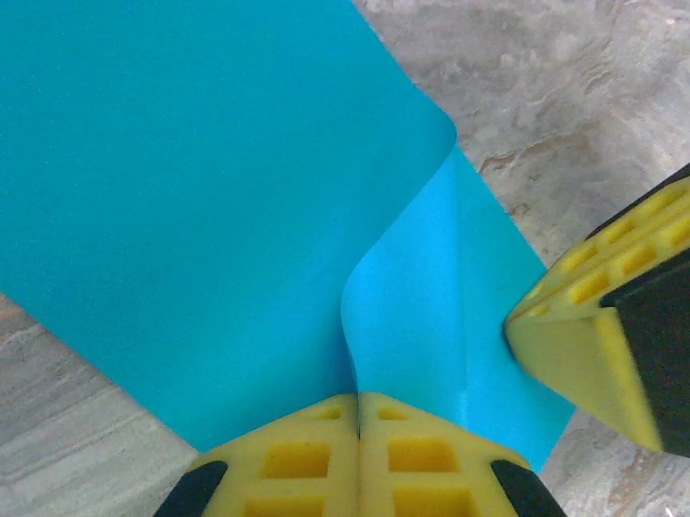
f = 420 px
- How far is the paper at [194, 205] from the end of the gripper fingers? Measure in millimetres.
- about 58 millimetres
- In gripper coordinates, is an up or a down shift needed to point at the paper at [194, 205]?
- up
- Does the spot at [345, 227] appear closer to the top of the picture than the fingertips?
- yes
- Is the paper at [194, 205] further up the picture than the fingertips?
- yes
